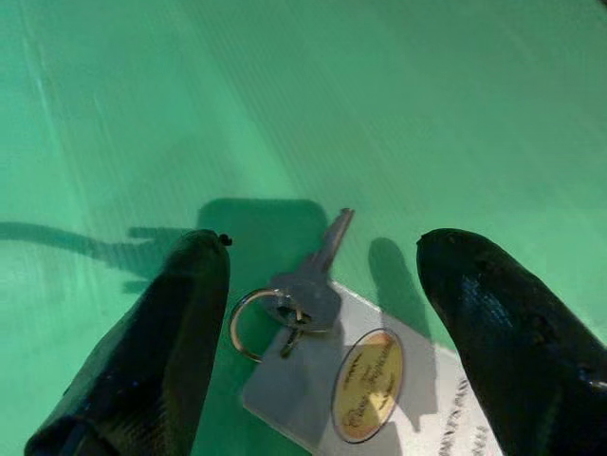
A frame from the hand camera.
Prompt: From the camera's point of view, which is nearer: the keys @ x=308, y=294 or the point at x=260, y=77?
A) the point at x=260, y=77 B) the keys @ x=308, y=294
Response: B

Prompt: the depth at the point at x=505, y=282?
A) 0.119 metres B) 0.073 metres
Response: B

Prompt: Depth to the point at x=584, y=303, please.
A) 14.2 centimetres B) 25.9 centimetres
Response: A

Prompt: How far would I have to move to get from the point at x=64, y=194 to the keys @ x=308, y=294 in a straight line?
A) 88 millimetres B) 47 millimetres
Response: A

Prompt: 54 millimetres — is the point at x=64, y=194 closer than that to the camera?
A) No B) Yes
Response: A

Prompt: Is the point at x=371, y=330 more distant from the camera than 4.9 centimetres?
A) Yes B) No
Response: A

